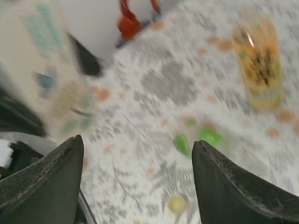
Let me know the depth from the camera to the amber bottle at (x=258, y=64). 47.5 cm.
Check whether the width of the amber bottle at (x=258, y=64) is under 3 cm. No.
